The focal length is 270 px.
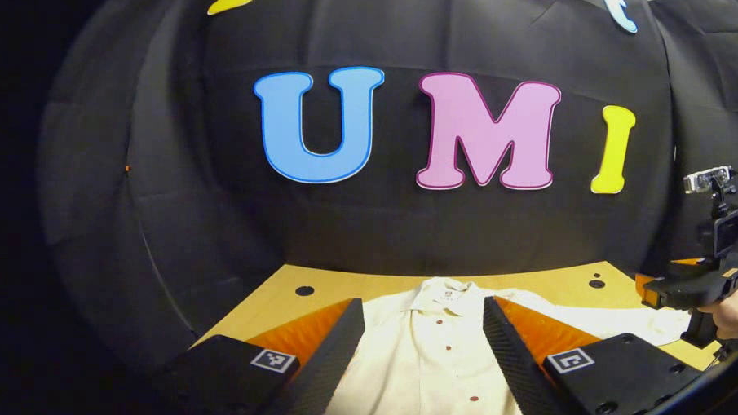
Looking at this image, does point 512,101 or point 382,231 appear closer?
point 512,101

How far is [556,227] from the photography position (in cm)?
58.2

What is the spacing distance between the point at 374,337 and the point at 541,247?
0.527 meters

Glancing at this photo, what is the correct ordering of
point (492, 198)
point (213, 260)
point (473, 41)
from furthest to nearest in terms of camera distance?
point (213, 260) > point (492, 198) > point (473, 41)

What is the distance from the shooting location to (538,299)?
0.513 metres

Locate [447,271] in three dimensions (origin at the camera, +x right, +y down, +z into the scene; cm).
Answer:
(22.1, 21.7, 72.0)

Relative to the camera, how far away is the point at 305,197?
0.690 m

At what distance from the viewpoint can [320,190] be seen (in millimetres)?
669

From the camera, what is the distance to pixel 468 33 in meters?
0.440

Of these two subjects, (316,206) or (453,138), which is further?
(316,206)

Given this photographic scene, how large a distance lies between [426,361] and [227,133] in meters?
0.792

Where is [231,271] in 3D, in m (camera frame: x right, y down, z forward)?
(-0.519, 0.277, 0.843)

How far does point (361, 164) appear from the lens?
609 mm

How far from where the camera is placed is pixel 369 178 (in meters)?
0.628

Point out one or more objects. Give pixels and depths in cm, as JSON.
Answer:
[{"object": "wooden table", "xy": [287, 293], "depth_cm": 70.0}, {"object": "black cloth wall", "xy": [426, 223], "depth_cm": 65.4}]

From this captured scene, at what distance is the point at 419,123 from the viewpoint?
548mm

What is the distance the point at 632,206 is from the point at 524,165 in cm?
46.5

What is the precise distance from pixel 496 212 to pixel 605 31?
70.2 cm
